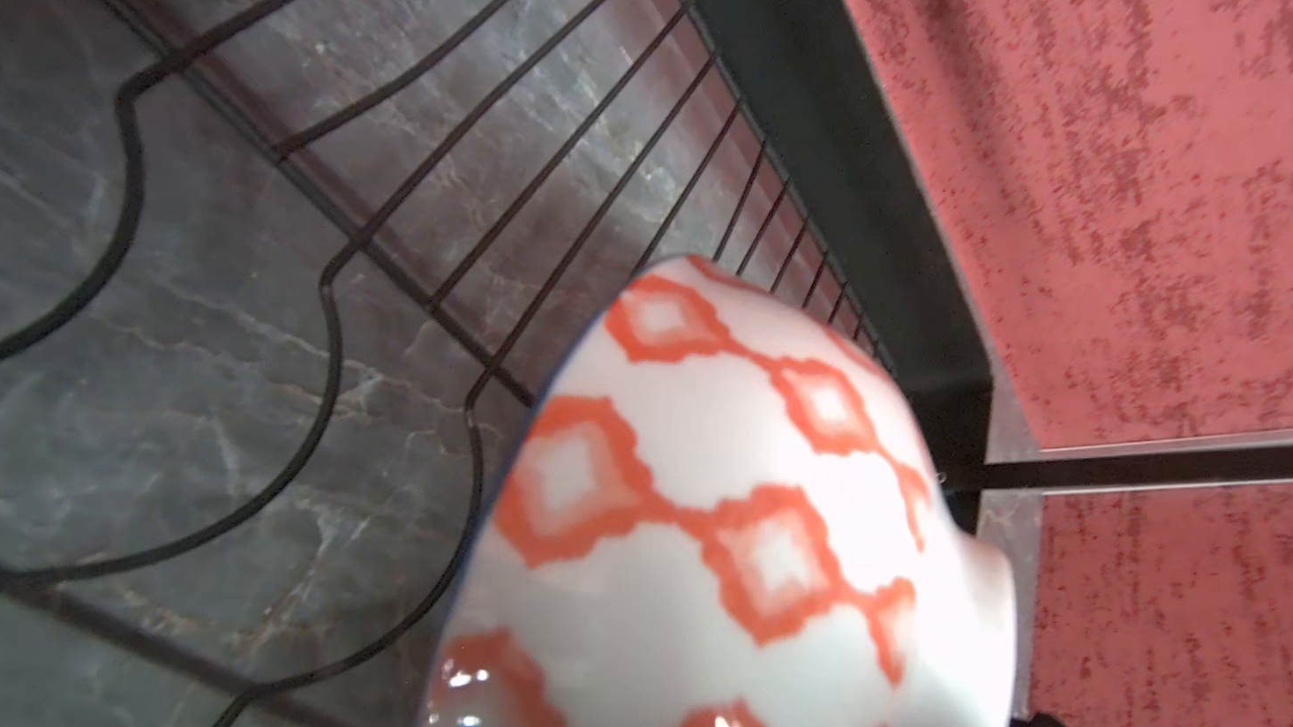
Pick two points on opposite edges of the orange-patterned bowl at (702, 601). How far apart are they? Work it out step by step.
Real size ≈ 6.3 cm
Edges: (454, 603), (1015, 668)
Size in the image = sqrt((1015 - 454)^2 + (668 - 603)^2) = 565 px
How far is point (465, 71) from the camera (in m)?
0.164
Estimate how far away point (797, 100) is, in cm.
22.1
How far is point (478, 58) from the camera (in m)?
0.167
